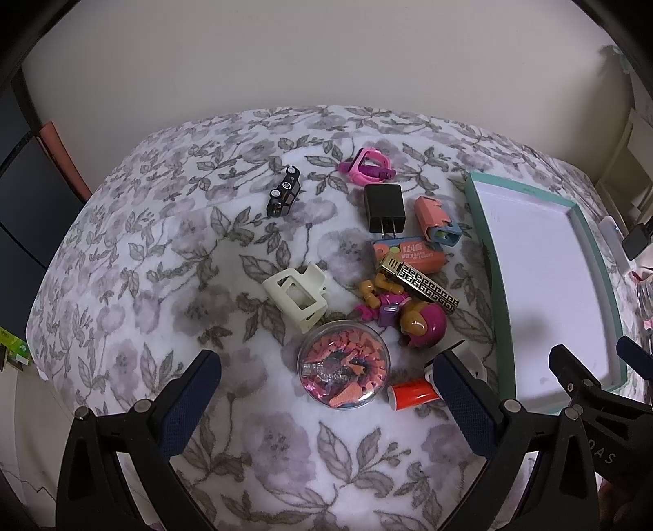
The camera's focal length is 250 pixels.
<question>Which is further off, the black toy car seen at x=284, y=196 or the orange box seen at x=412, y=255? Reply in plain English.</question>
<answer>I'd go with the black toy car.</answer>
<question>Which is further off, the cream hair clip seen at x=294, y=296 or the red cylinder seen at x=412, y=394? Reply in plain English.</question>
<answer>I'd go with the cream hair clip.</answer>
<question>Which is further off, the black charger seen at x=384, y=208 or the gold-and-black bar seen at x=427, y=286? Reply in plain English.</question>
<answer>I'd go with the black charger.</answer>
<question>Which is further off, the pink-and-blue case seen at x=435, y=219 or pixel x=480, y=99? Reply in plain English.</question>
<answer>I'd go with pixel x=480, y=99.</answer>
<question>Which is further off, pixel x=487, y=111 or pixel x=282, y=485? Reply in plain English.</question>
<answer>I'd go with pixel x=487, y=111.</answer>
